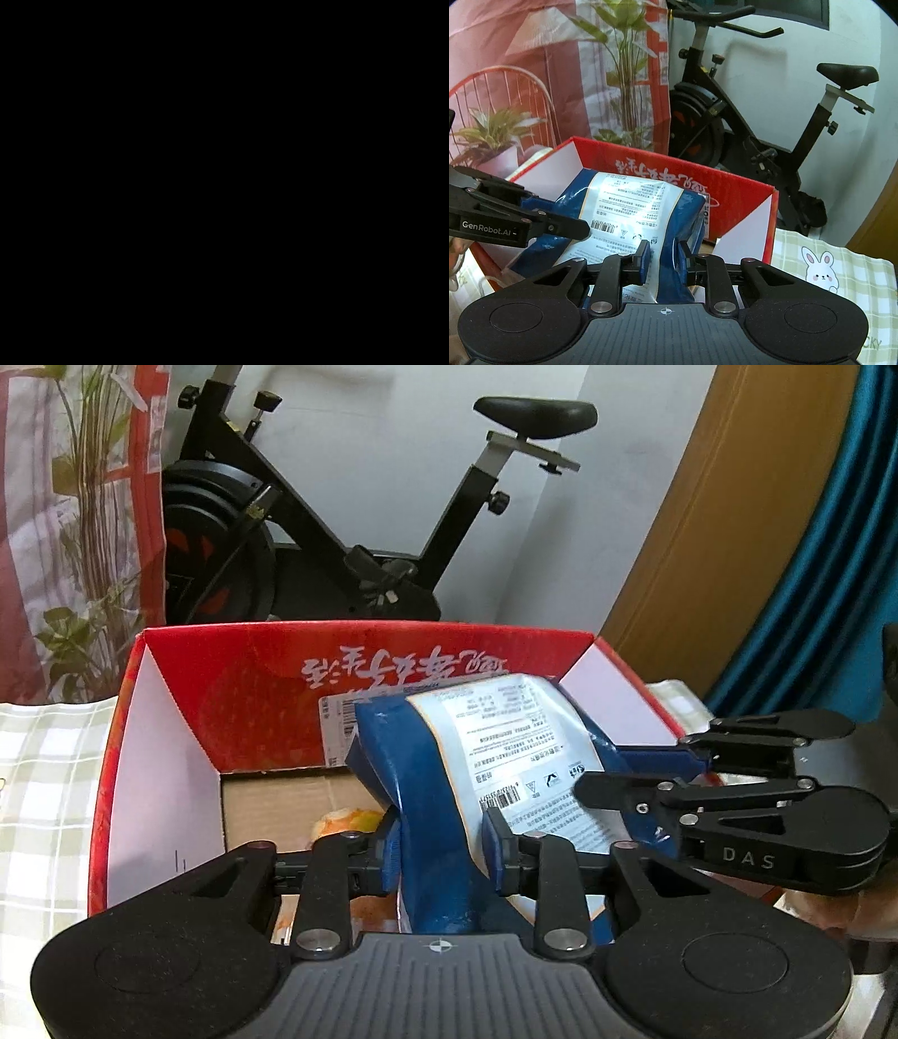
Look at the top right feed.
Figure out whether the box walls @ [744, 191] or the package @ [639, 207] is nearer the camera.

The package

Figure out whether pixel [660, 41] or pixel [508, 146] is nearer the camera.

Pixel [508, 146]

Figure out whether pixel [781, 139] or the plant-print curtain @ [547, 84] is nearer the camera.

The plant-print curtain @ [547, 84]

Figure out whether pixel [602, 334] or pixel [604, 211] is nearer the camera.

Pixel [602, 334]

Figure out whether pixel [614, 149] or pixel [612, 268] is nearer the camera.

Pixel [612, 268]

